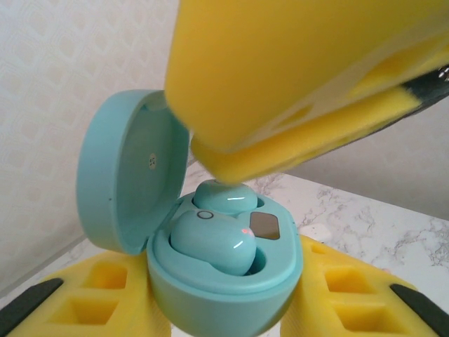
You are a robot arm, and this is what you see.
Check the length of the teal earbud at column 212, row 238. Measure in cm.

2.1 centimetres

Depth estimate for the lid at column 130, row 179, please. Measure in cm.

7.4 centimetres

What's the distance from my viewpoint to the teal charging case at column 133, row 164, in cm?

7.6 centimetres

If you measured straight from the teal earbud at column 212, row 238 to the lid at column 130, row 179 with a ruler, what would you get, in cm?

2.9 centimetres

